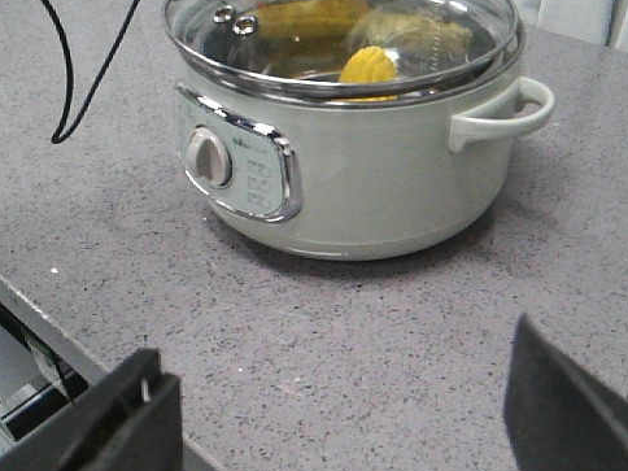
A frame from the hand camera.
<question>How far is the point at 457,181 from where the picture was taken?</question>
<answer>402 millimeters</answer>
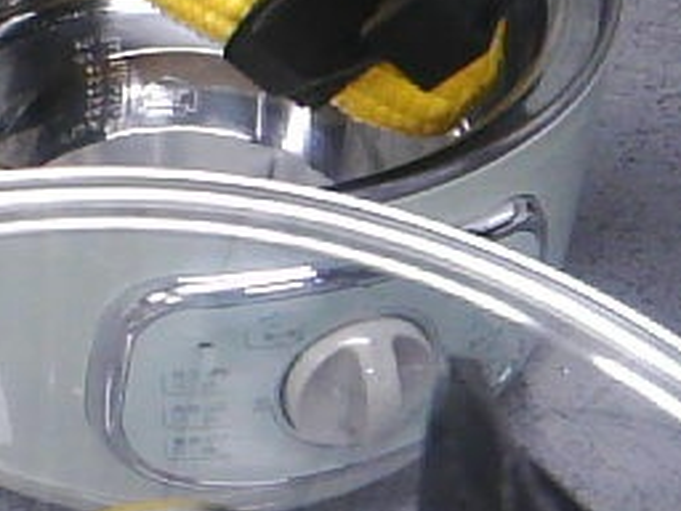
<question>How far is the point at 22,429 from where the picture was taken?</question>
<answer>330 millimeters</answer>
